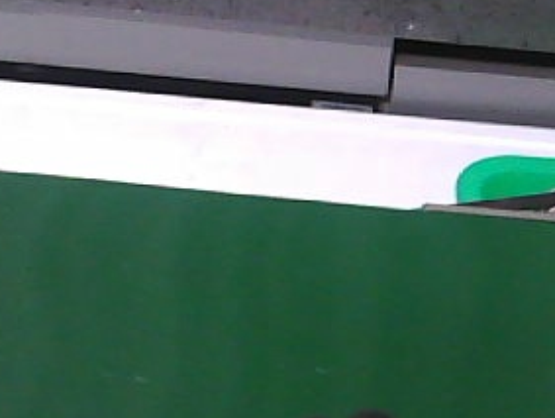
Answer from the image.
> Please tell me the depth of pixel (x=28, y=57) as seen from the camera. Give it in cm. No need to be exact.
62
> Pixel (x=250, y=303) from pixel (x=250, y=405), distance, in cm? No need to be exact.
5
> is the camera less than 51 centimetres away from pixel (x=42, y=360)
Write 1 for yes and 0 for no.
1
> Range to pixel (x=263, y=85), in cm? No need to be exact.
62
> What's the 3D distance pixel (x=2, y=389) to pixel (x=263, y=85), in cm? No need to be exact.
33
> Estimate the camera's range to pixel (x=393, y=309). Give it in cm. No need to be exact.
37
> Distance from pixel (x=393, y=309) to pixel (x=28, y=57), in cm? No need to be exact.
34
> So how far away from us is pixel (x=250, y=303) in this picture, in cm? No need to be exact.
37
